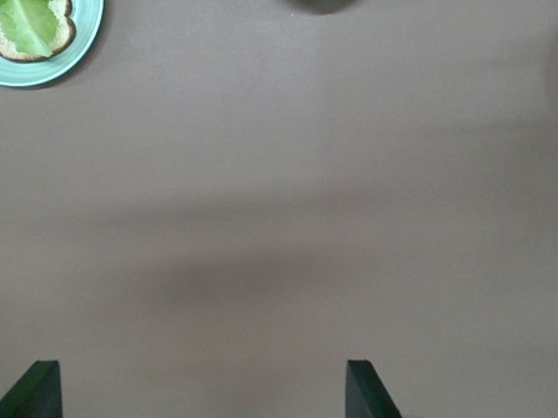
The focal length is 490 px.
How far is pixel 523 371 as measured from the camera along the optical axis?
0.656 m

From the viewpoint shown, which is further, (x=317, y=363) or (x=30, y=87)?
(x=317, y=363)

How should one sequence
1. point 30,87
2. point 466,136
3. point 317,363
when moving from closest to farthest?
point 30,87 → point 466,136 → point 317,363

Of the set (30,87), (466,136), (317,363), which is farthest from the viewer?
(317,363)

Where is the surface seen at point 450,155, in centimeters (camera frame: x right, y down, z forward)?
(20.0, -6.4, 58.8)

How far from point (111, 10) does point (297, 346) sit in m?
0.460

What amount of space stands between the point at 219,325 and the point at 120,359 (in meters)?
0.135

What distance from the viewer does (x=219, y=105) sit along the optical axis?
0.549m

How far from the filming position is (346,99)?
1.844ft

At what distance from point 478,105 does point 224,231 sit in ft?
1.090

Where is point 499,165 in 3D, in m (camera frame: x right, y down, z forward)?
(0.260, -0.053, 0.596)

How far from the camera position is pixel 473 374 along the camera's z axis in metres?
0.651

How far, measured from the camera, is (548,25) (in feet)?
1.858

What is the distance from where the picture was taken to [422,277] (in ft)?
2.025

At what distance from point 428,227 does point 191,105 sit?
319 millimetres

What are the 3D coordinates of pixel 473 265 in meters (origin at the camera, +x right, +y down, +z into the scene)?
(0.237, 0.068, 0.619)

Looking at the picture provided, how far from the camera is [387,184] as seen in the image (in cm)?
58.8

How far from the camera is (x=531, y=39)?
567mm

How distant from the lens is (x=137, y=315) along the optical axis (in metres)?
0.596

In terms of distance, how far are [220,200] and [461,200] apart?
289mm

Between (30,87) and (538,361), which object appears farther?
(538,361)

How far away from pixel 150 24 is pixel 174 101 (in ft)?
0.295

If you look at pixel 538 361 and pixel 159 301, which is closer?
pixel 159 301
